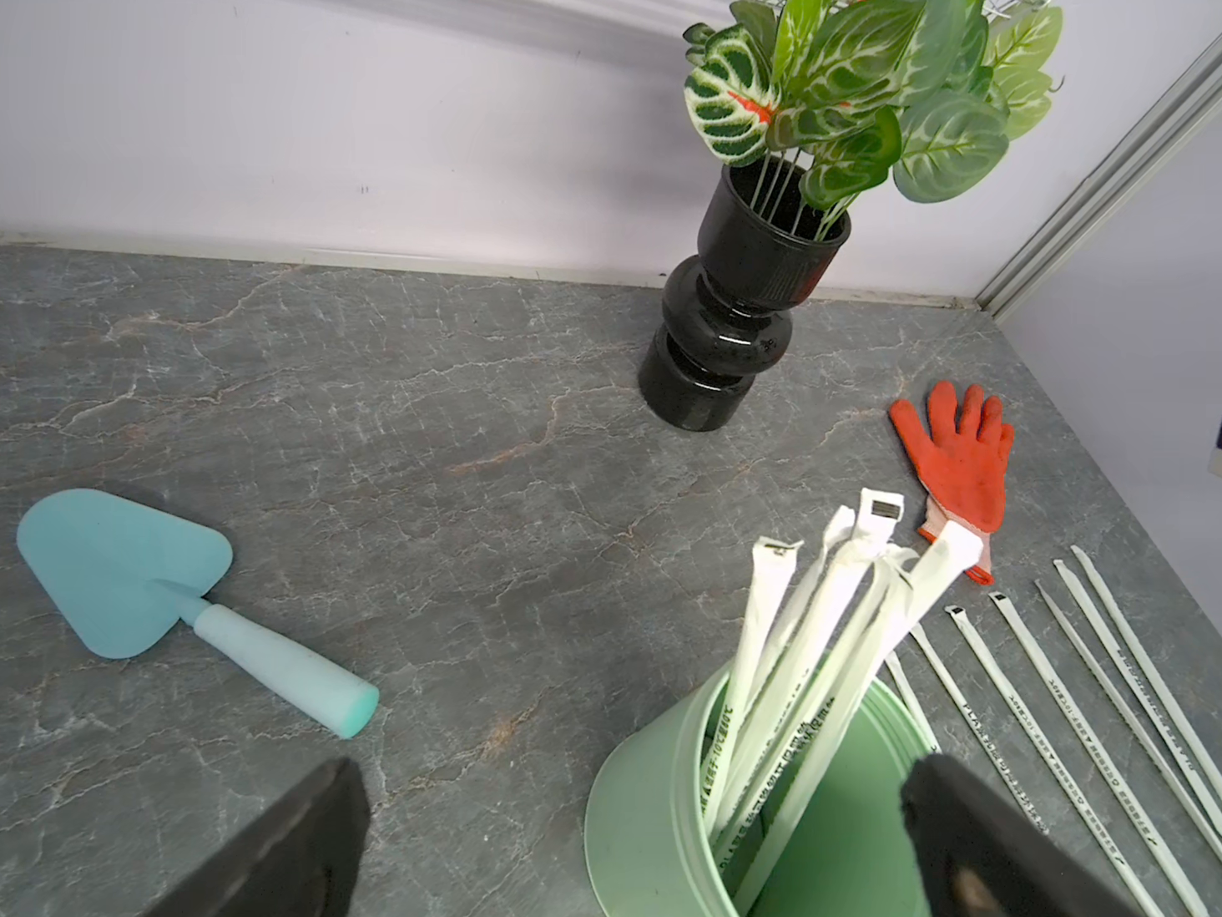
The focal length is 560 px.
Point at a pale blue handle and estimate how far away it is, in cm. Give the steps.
Location: (287, 667)
Endpoints: (205, 608), (368, 719)
Size in pixels = sqrt((368 - 205)**2 + (719 - 608)**2) = 197 px
True size ~ 10.5 cm
Depth = focal length * true size / size in pixels = 560 * 10.5 / 197 = 29.8 cm
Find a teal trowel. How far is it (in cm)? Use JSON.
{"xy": [126, 566], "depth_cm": 30.1}
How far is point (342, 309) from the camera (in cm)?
44.4
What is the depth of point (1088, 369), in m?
0.662
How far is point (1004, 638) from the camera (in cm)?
46.1
